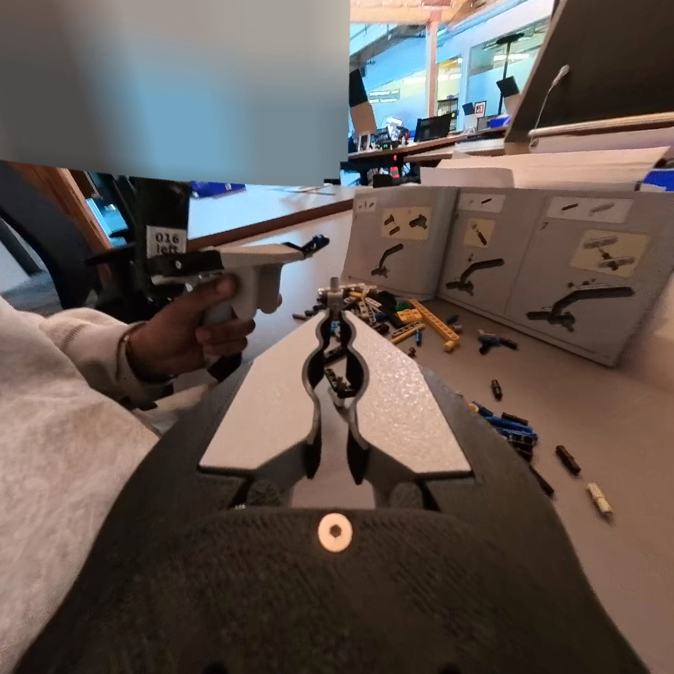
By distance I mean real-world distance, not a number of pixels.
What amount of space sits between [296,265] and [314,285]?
117 mm

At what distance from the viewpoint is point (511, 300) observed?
28.6 cm

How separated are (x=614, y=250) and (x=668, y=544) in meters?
0.190

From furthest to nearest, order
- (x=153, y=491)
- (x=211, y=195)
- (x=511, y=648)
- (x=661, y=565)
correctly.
(x=211, y=195) → (x=661, y=565) → (x=153, y=491) → (x=511, y=648)

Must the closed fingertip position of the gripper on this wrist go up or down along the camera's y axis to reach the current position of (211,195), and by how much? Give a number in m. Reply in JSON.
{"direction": "up", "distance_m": 0.906}

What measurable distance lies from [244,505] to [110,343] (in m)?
0.279

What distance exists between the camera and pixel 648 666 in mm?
108

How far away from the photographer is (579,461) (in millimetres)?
174

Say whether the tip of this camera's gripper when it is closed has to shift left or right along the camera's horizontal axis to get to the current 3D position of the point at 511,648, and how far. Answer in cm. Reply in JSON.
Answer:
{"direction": "right", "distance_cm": 2.4}

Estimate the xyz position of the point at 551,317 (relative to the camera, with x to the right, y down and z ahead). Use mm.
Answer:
(195, -18, 257)

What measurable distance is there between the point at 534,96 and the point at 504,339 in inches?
15.85

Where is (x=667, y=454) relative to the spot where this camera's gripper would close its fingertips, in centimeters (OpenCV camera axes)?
(19.8, 8.5, 1.7)

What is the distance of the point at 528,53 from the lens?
455.7 centimetres

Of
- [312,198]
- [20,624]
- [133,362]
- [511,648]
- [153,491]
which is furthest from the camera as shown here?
[312,198]

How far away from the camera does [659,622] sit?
0.382 feet

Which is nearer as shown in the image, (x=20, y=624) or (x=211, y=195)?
(x=20, y=624)

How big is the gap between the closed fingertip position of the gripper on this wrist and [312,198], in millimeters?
1066

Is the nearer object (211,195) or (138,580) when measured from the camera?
(138,580)

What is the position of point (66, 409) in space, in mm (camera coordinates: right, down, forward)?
(-170, 46, 178)

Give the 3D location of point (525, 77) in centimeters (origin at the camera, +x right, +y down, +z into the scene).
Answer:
(300.6, -414.3, 451.3)

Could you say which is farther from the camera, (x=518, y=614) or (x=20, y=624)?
(x=20, y=624)

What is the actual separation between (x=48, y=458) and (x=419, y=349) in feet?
0.907

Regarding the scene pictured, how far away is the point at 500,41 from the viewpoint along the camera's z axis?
465.5 cm

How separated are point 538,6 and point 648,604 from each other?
24.854ft

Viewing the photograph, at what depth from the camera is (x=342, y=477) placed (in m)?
0.187

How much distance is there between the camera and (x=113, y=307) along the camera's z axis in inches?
38.97

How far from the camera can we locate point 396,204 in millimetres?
351
